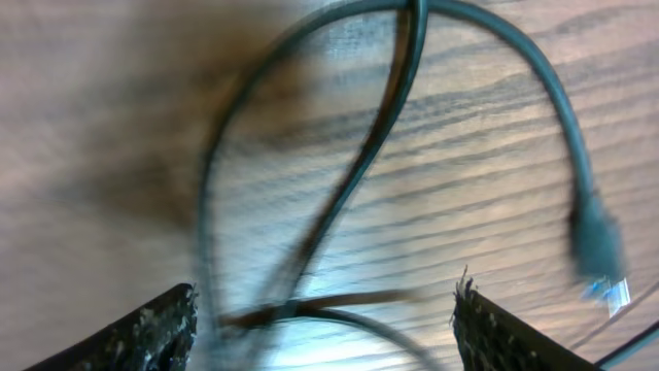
Point (x=210, y=274) sits 114 mm from the camera.
Comparing point (x=587, y=232) with point (x=444, y=21), the nearer to the camera is point (x=444, y=21).
As the crow flies, point (x=324, y=267) to point (x=444, y=21) is 88 mm.
